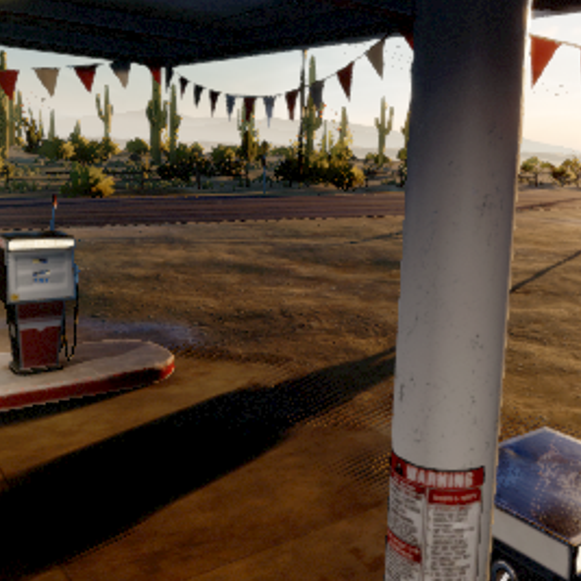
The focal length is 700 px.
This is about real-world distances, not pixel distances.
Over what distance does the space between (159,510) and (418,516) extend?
446 centimetres

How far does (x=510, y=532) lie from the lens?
2199 mm

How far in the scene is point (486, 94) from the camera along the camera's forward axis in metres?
1.50

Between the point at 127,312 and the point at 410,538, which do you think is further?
the point at 127,312

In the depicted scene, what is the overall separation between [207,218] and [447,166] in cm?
2048

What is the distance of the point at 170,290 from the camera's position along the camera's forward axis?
13.3 metres

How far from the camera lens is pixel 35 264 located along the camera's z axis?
27.0ft

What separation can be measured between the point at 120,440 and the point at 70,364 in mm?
2005

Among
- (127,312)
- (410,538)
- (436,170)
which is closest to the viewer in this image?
(436,170)

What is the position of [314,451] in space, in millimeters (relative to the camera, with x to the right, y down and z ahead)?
(296, 1511, 6846)

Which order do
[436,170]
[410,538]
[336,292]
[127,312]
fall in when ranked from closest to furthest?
[436,170]
[410,538]
[127,312]
[336,292]

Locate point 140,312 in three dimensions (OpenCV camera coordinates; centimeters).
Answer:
(-227, 29, 1192)

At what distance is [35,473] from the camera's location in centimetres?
654

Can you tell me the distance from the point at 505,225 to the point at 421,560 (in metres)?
0.85

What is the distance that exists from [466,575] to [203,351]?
28.0 feet

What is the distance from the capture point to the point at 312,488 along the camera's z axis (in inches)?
241

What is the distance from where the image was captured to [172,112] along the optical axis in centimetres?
5140

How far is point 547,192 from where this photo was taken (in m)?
41.3

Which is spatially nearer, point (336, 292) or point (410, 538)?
point (410, 538)

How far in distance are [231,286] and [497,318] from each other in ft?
40.3

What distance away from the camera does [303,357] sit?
9.83 m

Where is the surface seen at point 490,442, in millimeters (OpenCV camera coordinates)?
(507, 375, 1698)
